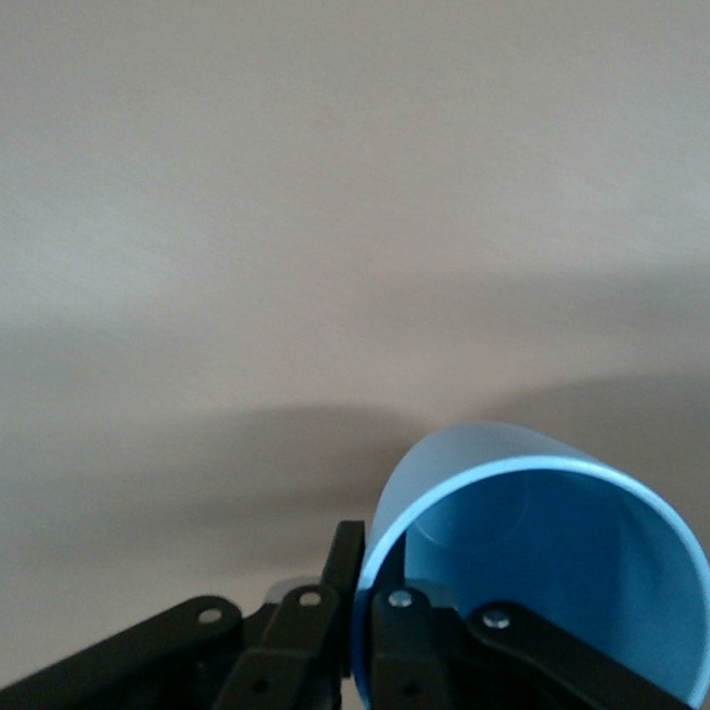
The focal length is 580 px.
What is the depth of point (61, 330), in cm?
24.9
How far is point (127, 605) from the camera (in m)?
0.271
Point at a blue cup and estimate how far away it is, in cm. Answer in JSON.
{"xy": [508, 514], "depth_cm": 23.7}
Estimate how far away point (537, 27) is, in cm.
24.4
